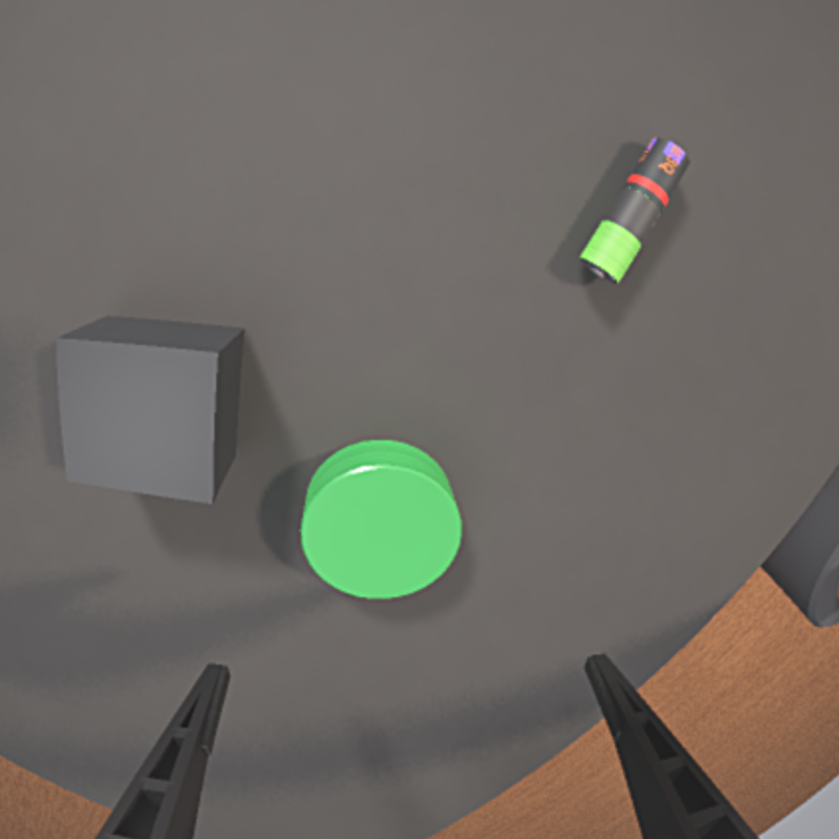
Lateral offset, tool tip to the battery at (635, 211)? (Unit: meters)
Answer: 0.069 m right.
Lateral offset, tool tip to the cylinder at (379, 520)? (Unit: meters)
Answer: 0.007 m left.
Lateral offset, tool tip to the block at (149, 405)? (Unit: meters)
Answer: 0.069 m left.
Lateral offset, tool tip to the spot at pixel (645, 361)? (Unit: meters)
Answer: 0.087 m right.
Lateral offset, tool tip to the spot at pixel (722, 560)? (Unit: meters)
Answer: 0.158 m right.
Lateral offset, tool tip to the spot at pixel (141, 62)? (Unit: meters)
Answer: 0.080 m left.
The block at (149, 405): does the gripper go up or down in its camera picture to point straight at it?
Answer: Up.
